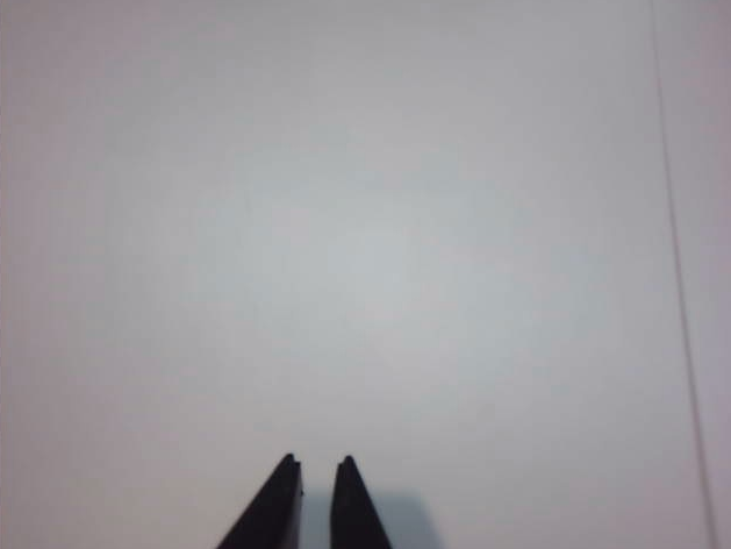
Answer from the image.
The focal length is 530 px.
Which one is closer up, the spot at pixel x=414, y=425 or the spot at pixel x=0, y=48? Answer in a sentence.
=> Of the spot at pixel x=414, y=425 and the spot at pixel x=0, y=48, the camera is closer to the spot at pixel x=414, y=425.
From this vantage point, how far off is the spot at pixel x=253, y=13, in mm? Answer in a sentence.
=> The distance from the camera to the spot at pixel x=253, y=13 is 379 millimeters.
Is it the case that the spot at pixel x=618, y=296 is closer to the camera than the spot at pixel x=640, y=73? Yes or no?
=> Yes
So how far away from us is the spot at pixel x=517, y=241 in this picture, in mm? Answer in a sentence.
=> The camera depth at the spot at pixel x=517, y=241 is 331 millimeters.
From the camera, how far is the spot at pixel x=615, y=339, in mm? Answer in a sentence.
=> From where the picture was taken, the spot at pixel x=615, y=339 is about 311 millimeters away.
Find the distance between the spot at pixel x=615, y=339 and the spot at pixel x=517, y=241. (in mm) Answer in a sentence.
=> distance from the spot at pixel x=615, y=339 to the spot at pixel x=517, y=241 is roughly 81 millimeters
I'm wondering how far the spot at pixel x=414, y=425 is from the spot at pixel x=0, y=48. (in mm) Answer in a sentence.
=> The distance separating the spot at pixel x=0, y=48 and the spot at pixel x=414, y=425 is roughly 338 millimeters.
